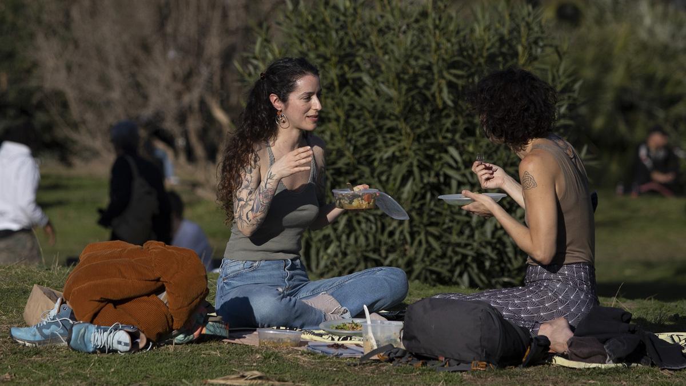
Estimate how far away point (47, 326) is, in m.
8.95
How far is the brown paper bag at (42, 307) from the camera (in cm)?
950.8
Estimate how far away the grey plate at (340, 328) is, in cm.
946.1
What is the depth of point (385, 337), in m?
8.78
